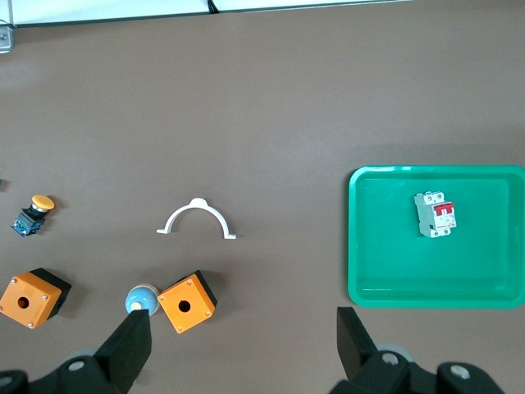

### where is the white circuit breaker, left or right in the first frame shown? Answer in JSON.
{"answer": "right"}

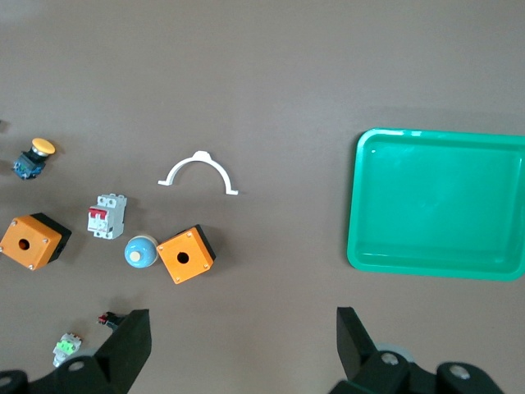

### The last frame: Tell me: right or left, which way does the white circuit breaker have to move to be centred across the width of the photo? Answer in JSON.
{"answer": "right"}

